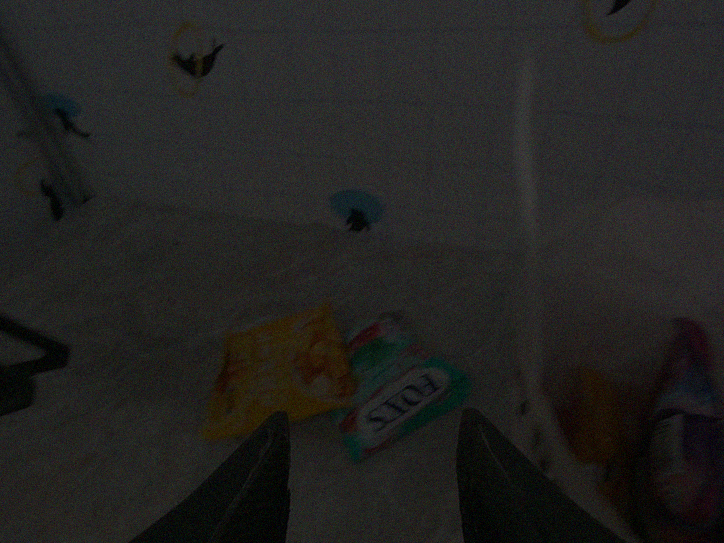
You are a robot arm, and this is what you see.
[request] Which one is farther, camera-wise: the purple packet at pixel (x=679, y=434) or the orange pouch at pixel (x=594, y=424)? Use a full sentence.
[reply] In this photo, of the purple packet at pixel (x=679, y=434) and the orange pouch at pixel (x=594, y=424), the more distant one is the orange pouch.
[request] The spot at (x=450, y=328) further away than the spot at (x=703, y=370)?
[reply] Yes
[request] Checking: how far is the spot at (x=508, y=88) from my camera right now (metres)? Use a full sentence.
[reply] From the viewpoint of this photo, the spot at (x=508, y=88) is 0.514 metres away.
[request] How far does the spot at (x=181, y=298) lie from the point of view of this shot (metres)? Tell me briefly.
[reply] The spot at (x=181, y=298) sits 0.592 metres from the camera.
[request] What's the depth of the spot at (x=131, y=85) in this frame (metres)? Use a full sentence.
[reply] From where the picture was taken, the spot at (x=131, y=85) is about 0.677 metres away.
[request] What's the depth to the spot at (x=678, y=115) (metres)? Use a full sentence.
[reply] Measured from the camera, the spot at (x=678, y=115) is 0.475 metres away.
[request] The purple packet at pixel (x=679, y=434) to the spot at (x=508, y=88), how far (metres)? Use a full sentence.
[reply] The direct distance between the purple packet at pixel (x=679, y=434) and the spot at (x=508, y=88) works out to 0.417 metres.
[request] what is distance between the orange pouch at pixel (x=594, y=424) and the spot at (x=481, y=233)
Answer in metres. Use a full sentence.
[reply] Measured point to point, the orange pouch at pixel (x=594, y=424) and the spot at (x=481, y=233) are 0.390 metres apart.
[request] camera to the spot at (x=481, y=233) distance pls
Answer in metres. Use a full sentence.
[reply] In this image, the depth of the spot at (x=481, y=233) is roughly 0.647 metres.
